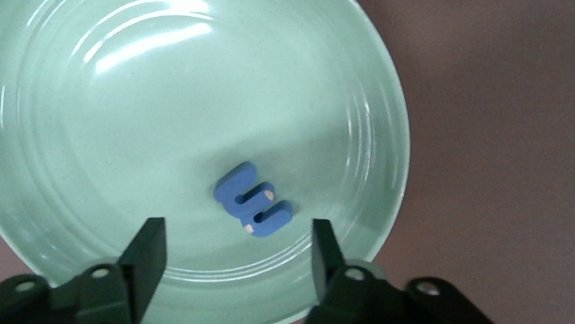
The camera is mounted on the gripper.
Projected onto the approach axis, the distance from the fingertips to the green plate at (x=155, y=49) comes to 1.9 cm.
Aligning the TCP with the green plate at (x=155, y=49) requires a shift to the left.
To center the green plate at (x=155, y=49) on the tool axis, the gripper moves 3.8 cm to the left and 8.7 cm up.
